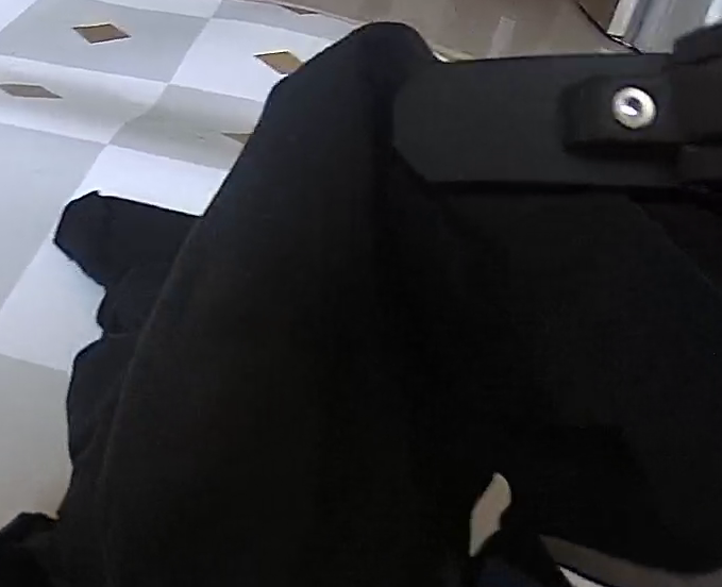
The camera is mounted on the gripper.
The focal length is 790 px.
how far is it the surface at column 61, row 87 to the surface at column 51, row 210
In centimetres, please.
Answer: about 21 cm
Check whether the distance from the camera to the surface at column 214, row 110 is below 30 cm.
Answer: no
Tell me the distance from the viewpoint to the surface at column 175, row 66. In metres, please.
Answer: about 0.63 m
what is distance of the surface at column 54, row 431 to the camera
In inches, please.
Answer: about 11 in
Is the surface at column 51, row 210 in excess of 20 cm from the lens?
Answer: yes
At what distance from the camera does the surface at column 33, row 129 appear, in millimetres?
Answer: about 435 mm
